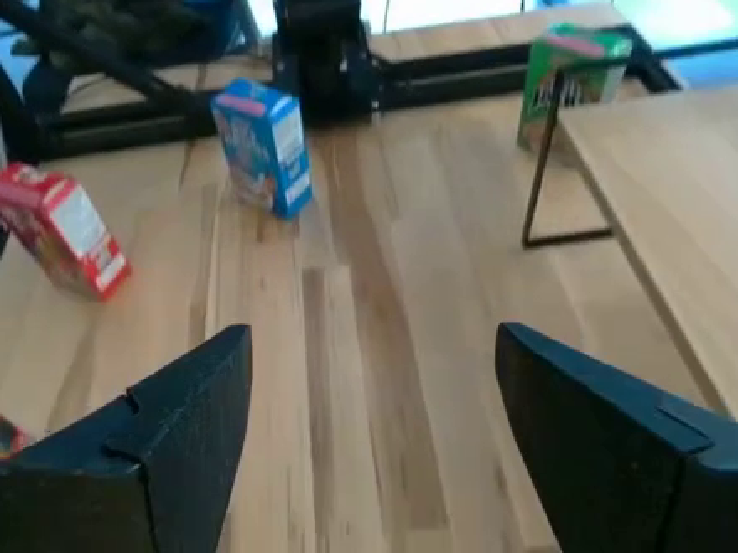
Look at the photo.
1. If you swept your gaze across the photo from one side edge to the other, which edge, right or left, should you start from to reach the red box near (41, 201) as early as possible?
left
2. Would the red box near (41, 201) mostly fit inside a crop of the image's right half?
no
